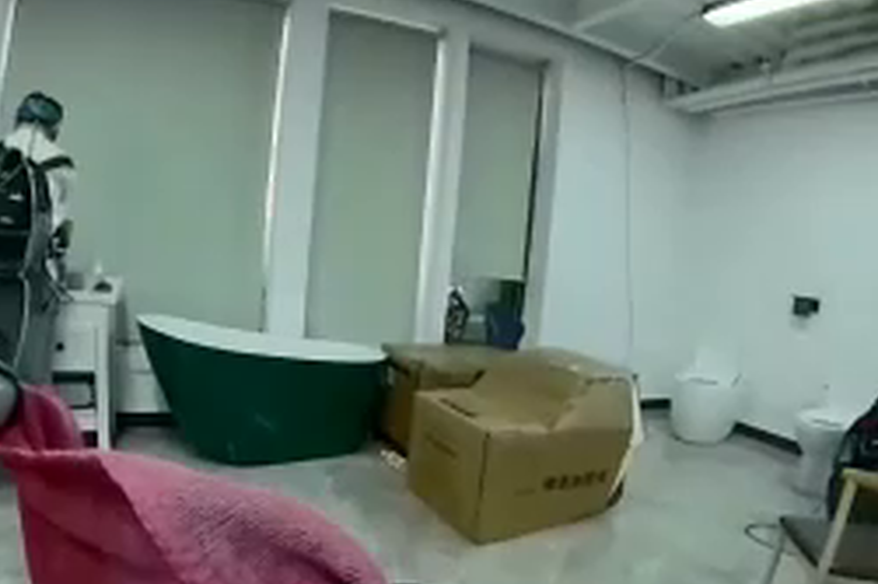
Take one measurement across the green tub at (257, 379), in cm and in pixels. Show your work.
Actual size ≈ 111.9 cm
Edges: (160, 384), (375, 416)
Apparent size = √((375 − 160)² + (416 − 384)²) = 217 px
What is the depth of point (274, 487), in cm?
236.0
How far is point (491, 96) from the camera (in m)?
3.63
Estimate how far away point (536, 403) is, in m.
2.23
